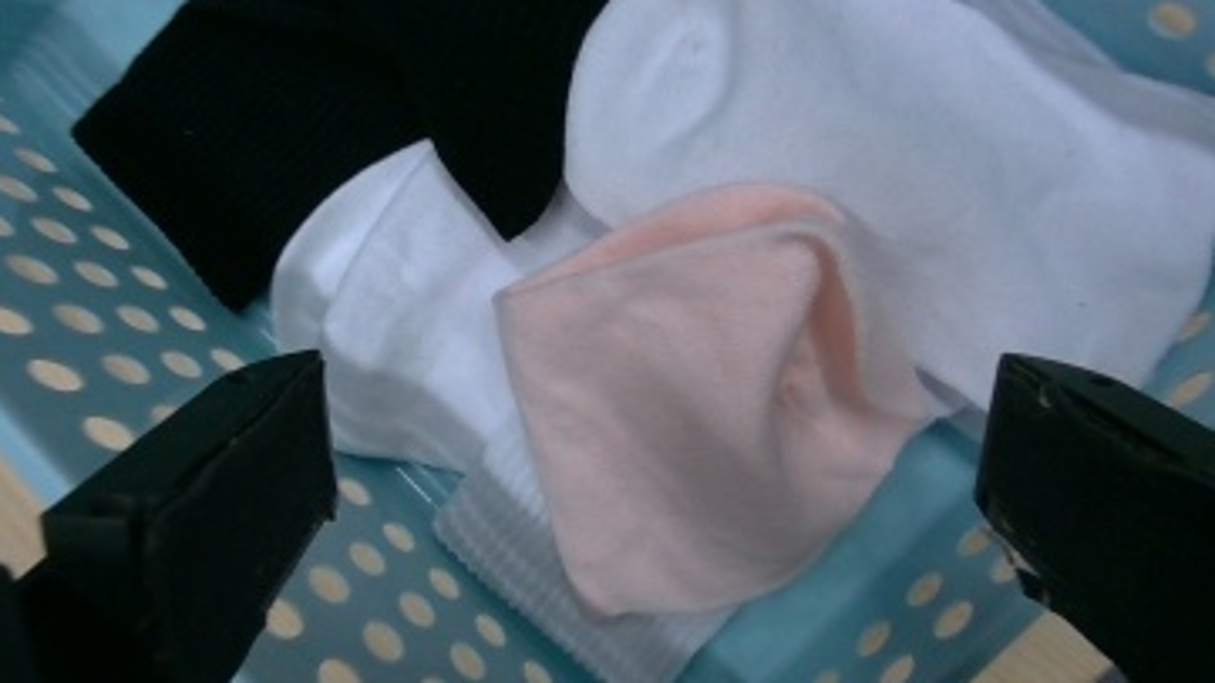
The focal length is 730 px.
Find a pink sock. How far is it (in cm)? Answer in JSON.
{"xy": [688, 388], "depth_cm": 13.8}
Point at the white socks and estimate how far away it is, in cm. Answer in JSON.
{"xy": [927, 153], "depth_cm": 14.7}
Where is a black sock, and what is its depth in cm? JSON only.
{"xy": [334, 72], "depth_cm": 18.6}
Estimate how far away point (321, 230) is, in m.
0.184
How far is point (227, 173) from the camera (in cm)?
19.2
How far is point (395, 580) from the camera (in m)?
0.157
